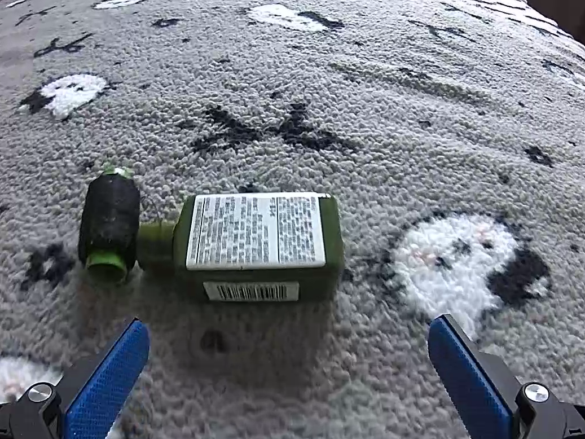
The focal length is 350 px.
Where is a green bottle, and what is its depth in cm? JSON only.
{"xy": [246, 247], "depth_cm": 12.7}
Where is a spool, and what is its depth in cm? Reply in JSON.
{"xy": [109, 227], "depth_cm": 13.2}
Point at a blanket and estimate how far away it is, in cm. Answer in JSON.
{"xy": [504, 186], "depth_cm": 18.7}
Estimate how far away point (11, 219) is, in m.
0.157
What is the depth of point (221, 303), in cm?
13.9
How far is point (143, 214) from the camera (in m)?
0.163
